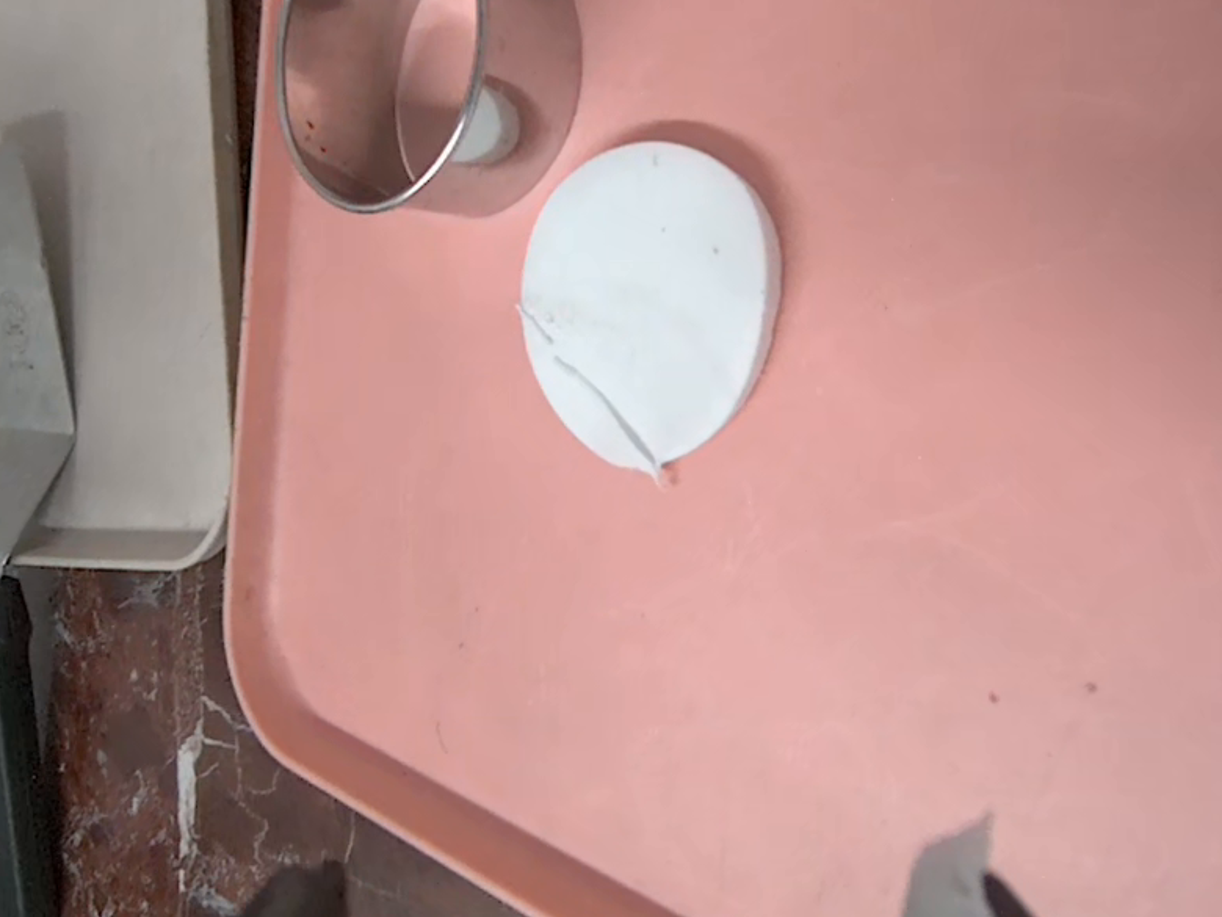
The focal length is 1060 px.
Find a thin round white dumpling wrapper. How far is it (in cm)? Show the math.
Position in the image: (654, 256)
Opposite edges: (608, 461), (684, 146)
Span in pixels = √((684 − 608)² + (461 − 146)²) = 324 px
True span ≈ 6.7 cm
Depth = focal length × true span ÷ span in pixels = 1060 × 6.7 ÷ 324 = 21.9 cm
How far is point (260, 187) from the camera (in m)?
0.301
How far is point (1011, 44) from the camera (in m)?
0.189
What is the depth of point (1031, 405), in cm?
18.5
